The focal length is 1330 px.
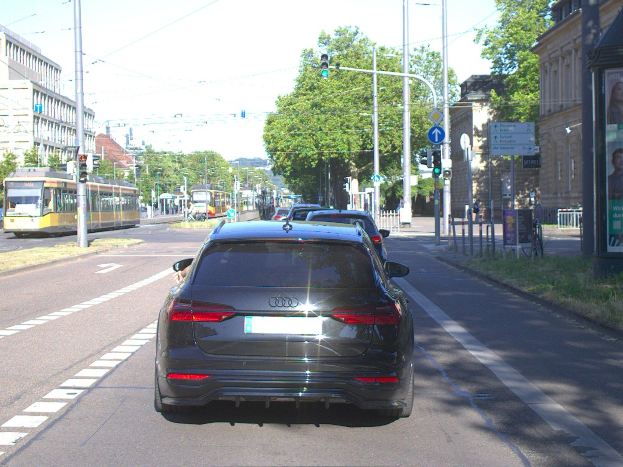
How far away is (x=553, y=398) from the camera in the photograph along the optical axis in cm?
1106

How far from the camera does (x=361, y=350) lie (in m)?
8.75

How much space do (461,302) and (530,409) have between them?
36.3ft

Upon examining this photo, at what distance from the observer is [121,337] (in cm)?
1550

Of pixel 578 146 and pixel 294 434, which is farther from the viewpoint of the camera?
pixel 578 146

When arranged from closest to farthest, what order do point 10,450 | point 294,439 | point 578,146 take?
point 10,450, point 294,439, point 578,146

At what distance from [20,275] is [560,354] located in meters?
15.6

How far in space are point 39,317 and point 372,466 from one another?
1056 centimetres

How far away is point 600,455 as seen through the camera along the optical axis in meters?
8.59

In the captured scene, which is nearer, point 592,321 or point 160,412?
point 160,412

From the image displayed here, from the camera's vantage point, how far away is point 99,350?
1419 cm

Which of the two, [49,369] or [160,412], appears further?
[49,369]

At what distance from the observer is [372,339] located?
8.81 m

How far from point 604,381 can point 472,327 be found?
520 centimetres

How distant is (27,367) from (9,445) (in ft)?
13.1

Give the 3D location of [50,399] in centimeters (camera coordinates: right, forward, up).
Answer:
(-209, 1070, -132)

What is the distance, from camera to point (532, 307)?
20686 mm

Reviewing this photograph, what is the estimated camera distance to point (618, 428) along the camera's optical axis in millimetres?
9616

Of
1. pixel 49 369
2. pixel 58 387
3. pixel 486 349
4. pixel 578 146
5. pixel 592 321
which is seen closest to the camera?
pixel 58 387

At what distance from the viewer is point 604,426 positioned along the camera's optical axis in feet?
31.8

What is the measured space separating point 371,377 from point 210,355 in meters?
1.07

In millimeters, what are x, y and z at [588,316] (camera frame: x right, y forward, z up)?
(3785, 18285, -1128)

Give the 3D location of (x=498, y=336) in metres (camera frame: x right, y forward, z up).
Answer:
(2.28, 16.24, -1.25)
